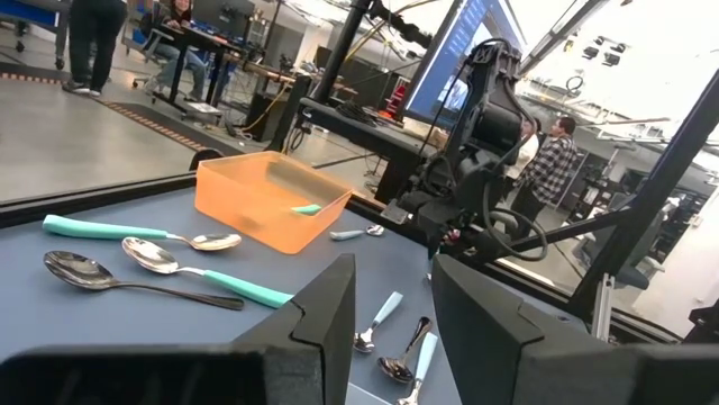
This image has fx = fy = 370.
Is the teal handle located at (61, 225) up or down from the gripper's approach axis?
down
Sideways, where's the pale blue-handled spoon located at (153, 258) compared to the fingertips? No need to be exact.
9 in to the left
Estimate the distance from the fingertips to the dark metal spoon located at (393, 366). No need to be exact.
11 in
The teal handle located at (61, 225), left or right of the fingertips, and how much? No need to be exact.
12 in to the left
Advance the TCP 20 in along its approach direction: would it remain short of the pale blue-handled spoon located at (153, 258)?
no
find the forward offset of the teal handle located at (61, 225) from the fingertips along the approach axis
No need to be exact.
9 in
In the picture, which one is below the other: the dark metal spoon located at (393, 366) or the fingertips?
the dark metal spoon located at (393, 366)
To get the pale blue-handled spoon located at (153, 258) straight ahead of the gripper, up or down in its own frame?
down
